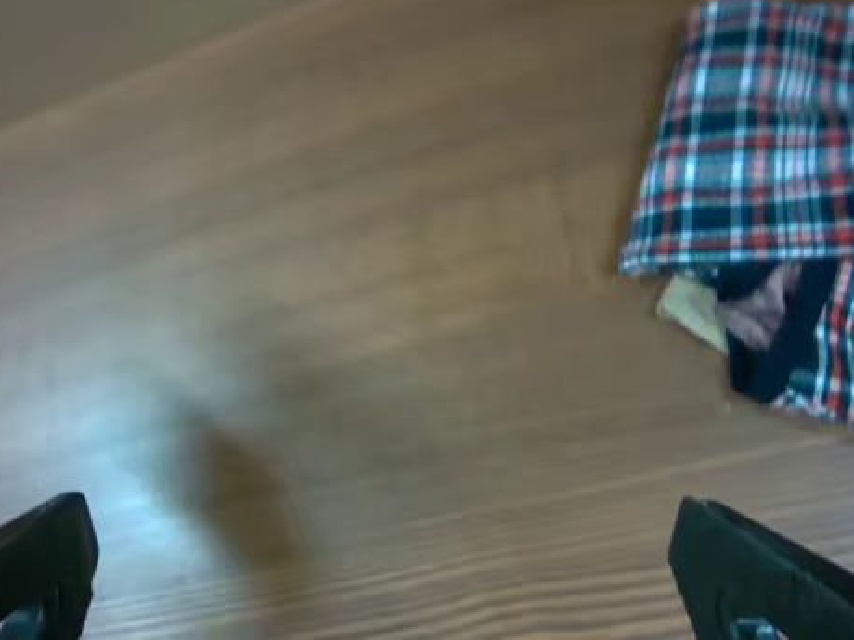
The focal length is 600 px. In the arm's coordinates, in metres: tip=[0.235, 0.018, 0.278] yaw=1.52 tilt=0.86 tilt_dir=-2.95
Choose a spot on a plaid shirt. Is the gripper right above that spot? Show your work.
Plaid shirt: at (825, 149)
Spot straight below the gripper: (529, 550)
Gap right in the image ≈ 0.193 m
Gap up in the image ≈ 0.222 m
Image right, in the arm's axes = (cos(yaw), sin(yaw)) = (cos(1.52), sin(1.52)) = (0.051, 0.999)
Image up, in the arm's axes = (-sin(yaw), cos(yaw)) = (-0.999, 0.051)
Move = gap right × image right + gap up × image up = 0.193 × (0.051, 0.999) + 0.222 × (-0.999, 0.051) = (-0.212, 0.204) m
Goal = tip + move = (0.235, 0.018) + (-0.212, 0.204) = (0.023, 0.222) m
Length of the move = √((-0.212)² + 0.204²) = 0.294 m
Lined up (within 0.02 m)? 0.294 ≥ 0.02, so no
